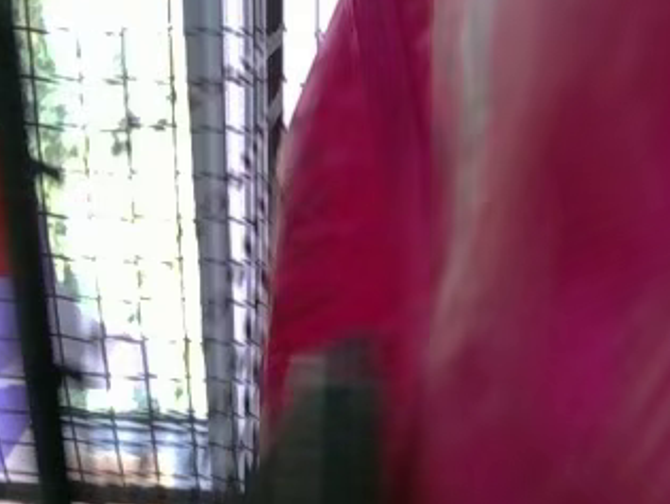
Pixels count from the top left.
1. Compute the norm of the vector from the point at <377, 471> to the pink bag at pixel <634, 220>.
1.2 inches
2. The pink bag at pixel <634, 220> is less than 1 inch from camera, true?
no
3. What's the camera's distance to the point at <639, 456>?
2.5 inches
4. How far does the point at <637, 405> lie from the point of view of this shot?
2.5 inches
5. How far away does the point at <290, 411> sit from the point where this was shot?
3.1 inches
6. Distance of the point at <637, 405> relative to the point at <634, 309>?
0.3 inches
